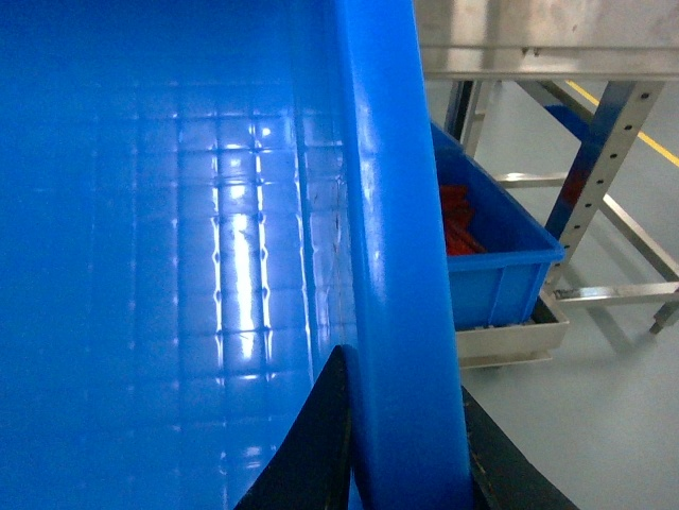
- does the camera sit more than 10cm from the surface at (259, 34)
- yes
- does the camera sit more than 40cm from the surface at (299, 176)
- no
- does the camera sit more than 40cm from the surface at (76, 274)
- no
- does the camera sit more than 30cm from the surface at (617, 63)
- yes
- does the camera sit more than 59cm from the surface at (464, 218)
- yes
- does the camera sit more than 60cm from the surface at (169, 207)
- no
